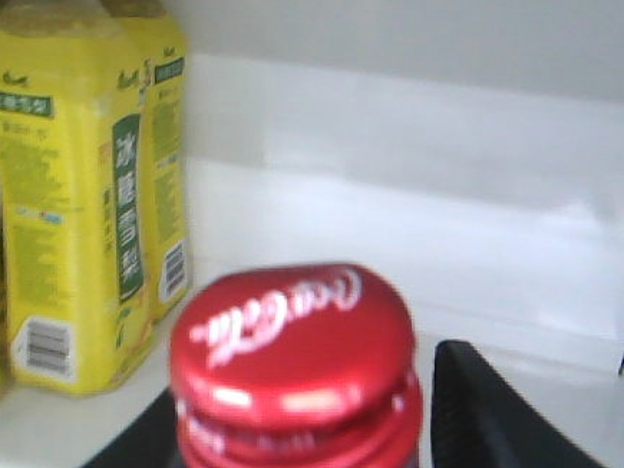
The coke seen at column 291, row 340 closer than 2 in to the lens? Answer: no
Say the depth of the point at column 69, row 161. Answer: 12.0 in
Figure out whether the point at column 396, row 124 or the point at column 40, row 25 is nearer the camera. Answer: the point at column 40, row 25
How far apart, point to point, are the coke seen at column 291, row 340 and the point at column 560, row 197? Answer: 12.8 in
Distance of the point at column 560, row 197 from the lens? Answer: 14.7 in
